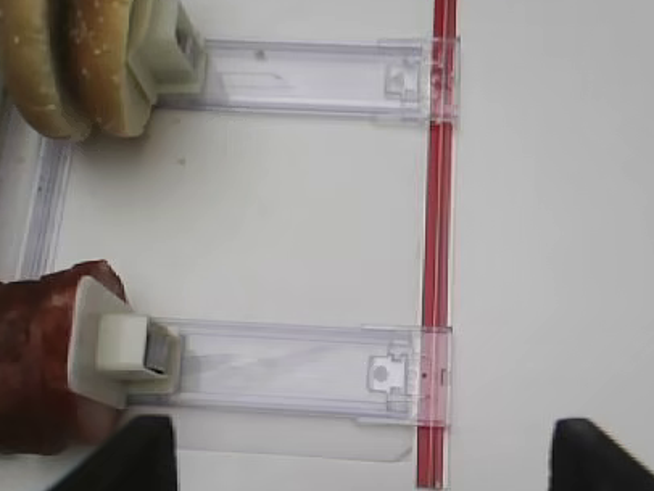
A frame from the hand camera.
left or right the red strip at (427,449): right
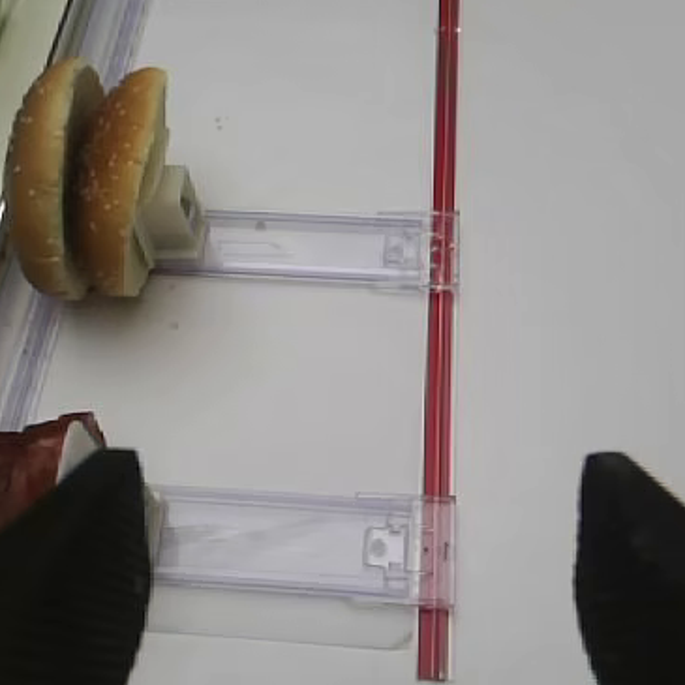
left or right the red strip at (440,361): right
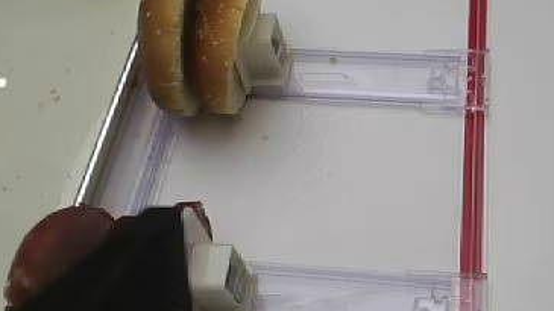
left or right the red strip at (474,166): right
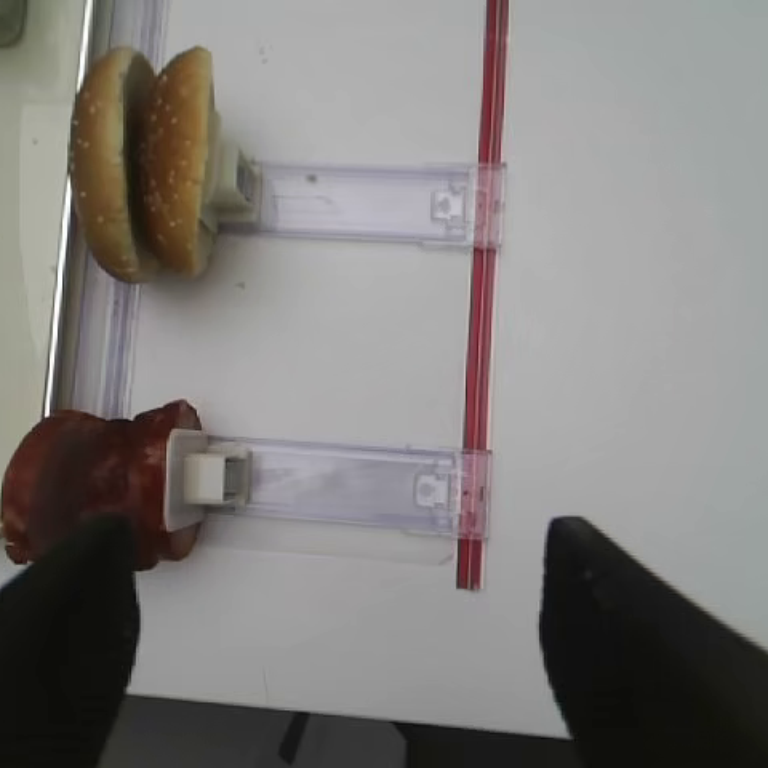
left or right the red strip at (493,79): right
